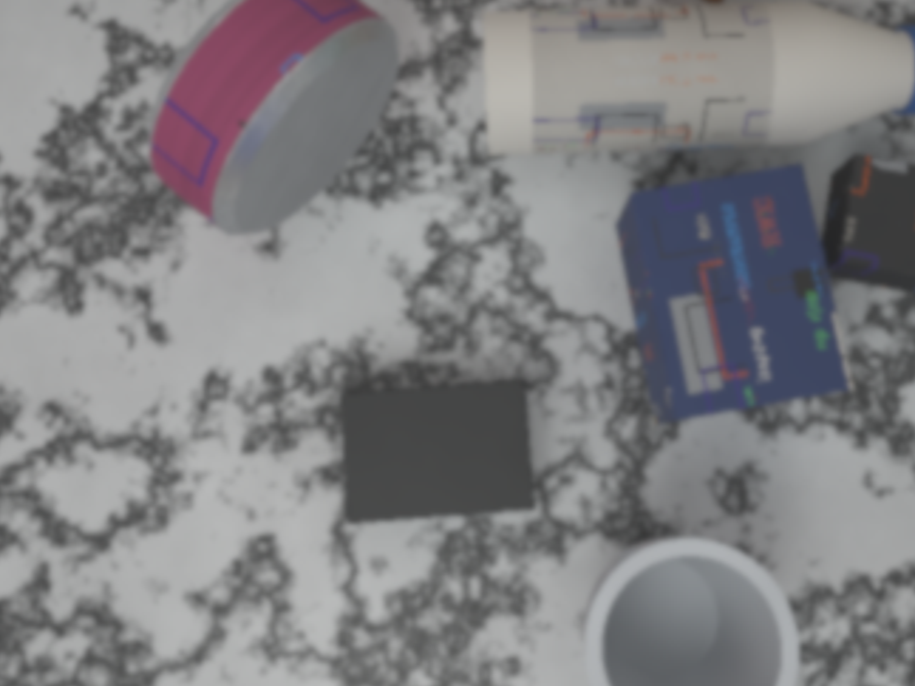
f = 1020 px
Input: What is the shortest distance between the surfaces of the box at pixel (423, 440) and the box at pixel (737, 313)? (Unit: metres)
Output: 0.04
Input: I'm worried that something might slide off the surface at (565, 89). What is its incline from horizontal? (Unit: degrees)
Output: 26
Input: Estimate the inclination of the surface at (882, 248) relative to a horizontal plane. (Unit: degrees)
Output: 0
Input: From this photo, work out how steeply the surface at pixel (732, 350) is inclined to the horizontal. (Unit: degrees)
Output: 0
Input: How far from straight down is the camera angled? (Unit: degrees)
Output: 7
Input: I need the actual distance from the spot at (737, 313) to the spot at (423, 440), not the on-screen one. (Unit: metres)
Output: 0.11
